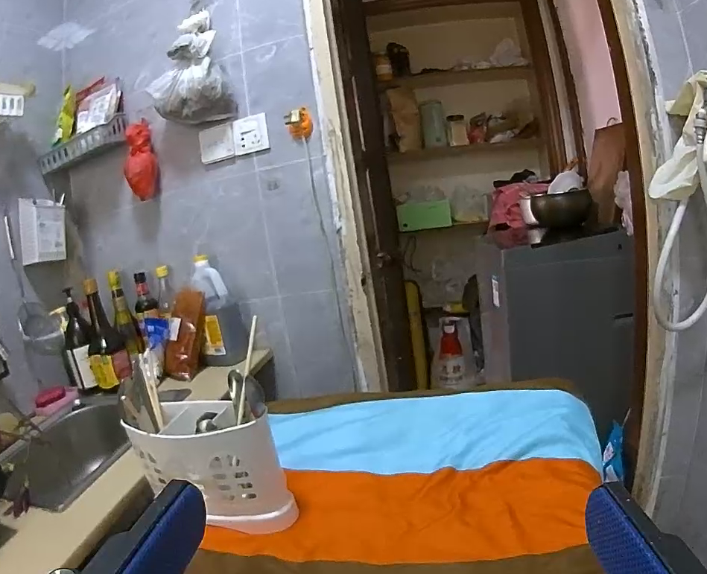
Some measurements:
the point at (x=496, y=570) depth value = 0.311 m.
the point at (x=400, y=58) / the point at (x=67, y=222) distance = 1.698 m.
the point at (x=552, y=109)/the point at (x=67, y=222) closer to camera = The point at (x=67, y=222).
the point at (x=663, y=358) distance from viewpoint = 0.898 m.
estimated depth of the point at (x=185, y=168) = 1.030 m.
